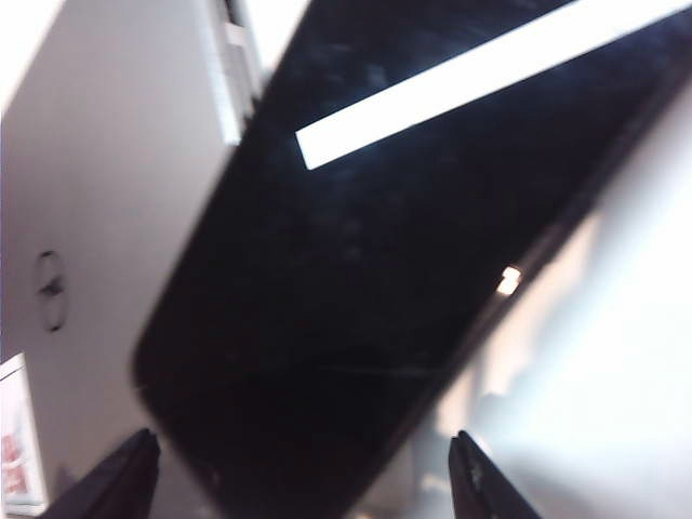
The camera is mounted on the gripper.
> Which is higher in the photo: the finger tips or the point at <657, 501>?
the finger tips
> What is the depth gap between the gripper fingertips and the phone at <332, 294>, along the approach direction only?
1.2 in
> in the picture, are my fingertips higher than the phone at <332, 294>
no
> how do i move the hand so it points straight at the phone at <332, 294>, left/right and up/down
right by 0.1 in; up by 0.6 in
